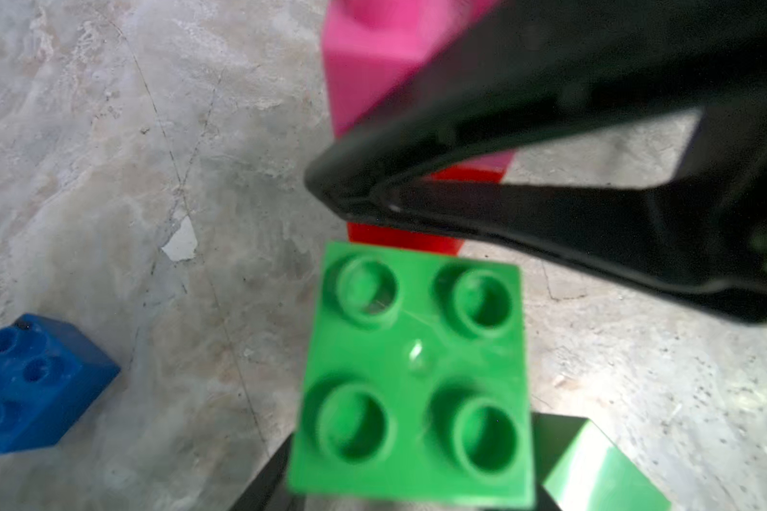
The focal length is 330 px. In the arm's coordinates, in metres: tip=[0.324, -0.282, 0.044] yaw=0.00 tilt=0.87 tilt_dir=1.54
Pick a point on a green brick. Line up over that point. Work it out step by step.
Green brick: at (413, 376)
Going straight down, the gripper lands at: (394, 439)
Gap right in the picture ≈ 0.001 m
Gap up in the picture ≈ 0.013 m
Picture right, in the arm's axes = (cos(yaw), sin(yaw)) = (cos(0.00), sin(0.00)) = (1.000, 0.000)
Picture up, in the arm's axes = (-sin(yaw), cos(yaw)) = (0.000, 1.000)
Move = gap right × picture right + gap up × picture up = 0.001 × (1.000, 0.000) + 0.013 × (0.000, 1.000) = (0.001, 0.013) m
Target = tip + move = (0.324, -0.282) + (0.001, 0.013) = (0.325, -0.269) m
Distance to move = √(0.001² + 0.013²) = 0.013 m
Lined up before moving (within 0.02 m)? 0.013 < 0.02, so yes
